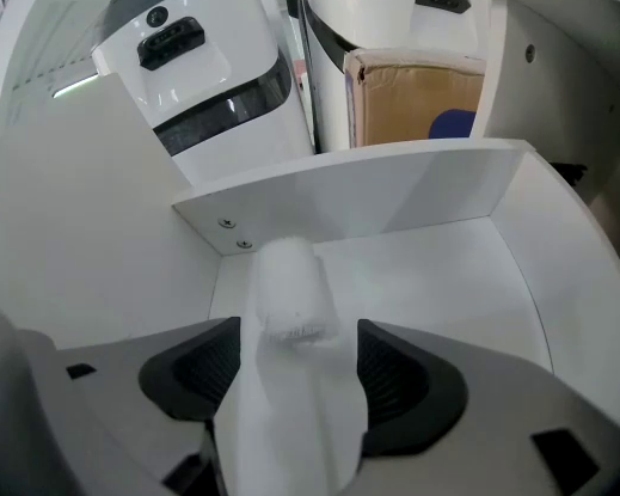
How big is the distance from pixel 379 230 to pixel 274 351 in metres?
0.131

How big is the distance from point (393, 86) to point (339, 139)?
1.271 feet

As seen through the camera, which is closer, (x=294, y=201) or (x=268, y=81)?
(x=294, y=201)

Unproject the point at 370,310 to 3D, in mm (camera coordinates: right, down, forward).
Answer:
(46, 47, 130)

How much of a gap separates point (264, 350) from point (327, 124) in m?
0.645

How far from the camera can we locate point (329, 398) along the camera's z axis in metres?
0.106

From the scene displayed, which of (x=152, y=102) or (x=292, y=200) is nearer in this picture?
(x=292, y=200)

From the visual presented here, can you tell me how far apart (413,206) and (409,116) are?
15.0 centimetres

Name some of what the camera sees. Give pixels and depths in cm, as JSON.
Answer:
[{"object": "back wall", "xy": [391, 193], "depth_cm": 11.9}]

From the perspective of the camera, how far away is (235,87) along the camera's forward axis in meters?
0.330

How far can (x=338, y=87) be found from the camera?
0.382m

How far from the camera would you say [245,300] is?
6.09 inches

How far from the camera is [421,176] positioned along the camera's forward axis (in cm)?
10.7

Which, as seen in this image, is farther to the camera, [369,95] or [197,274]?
[369,95]

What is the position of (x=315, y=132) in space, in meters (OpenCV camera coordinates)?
(0.031, -0.482, 0.670)

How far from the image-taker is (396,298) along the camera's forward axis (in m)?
0.130

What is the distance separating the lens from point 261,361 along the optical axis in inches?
4.89

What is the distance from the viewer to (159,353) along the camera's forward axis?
0.045 metres
